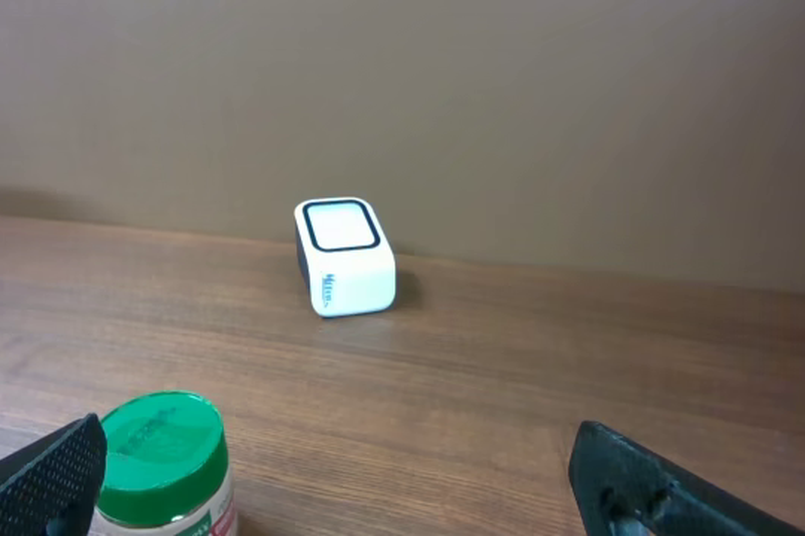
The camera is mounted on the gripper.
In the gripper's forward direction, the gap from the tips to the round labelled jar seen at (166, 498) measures 6.2 centimetres.
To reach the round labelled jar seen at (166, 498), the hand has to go left.
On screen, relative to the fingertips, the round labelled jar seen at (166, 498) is lower.
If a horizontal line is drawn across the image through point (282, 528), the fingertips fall above it.
